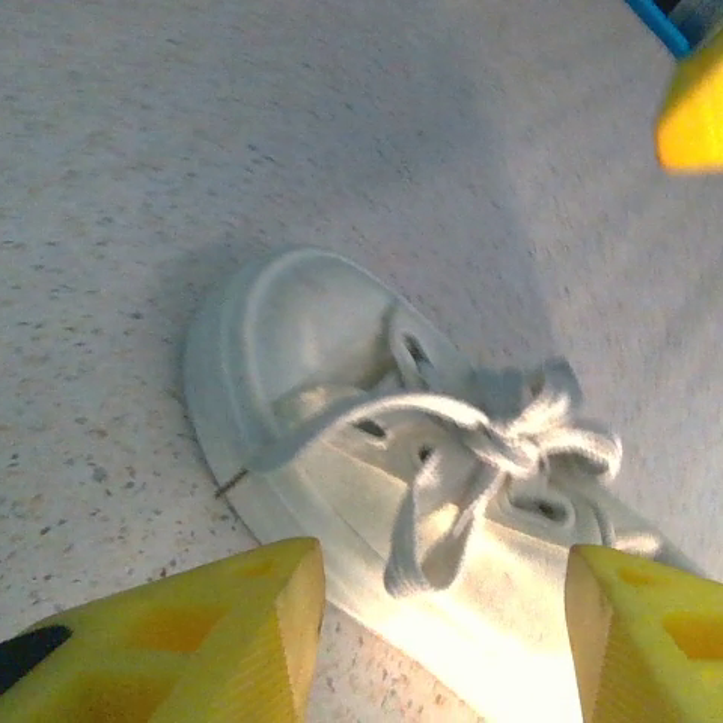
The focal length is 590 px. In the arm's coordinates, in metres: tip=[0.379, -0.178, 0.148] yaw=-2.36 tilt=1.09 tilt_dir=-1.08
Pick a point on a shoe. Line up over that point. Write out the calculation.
Shoe: pixel (445, 481)
Where the gripper would land: (255, 645)
Gap right in the picture ≈ 0.037 m
Gap up in the picture ≈ 0.043 m
Picture right, in the arm's axes = (cos(yaw), sin(yaw)) = (cos(-2.36), sin(-2.36)) = (-0.710, -0.704)
Picture up, in the arm's axes = (-sin(yaw), cos(yaw)) = (0.704, -0.710)
Move = gap right · picture right + gap up · picture up = 0.037 · (-0.710, -0.704) + 0.043 · (0.704, -0.710) = (0.004, -0.057) m
New position = tip + move = (0.379, -0.178) + (0.004, -0.057) = (0.383, -0.235) m
Length of the move = √(0.004² + (-0.057)²) = 0.057 m
Lined up before the move (within 0.02 m)? 0.057 ≥ 0.02, so no
